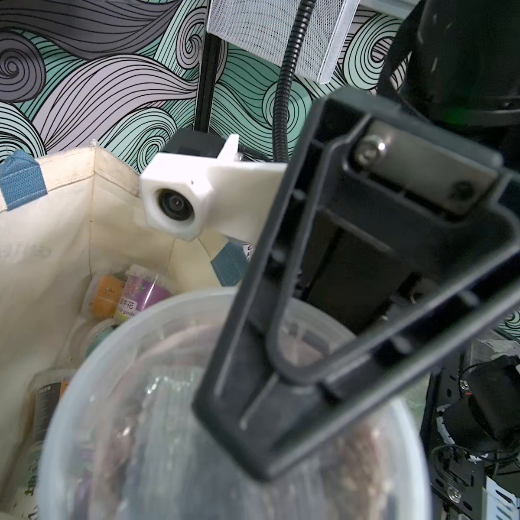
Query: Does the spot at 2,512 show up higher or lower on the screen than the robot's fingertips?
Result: lower
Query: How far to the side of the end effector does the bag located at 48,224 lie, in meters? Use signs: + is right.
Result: -0.182
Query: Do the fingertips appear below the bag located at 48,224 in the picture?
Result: yes
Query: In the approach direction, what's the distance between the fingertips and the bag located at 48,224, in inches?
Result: 8.5
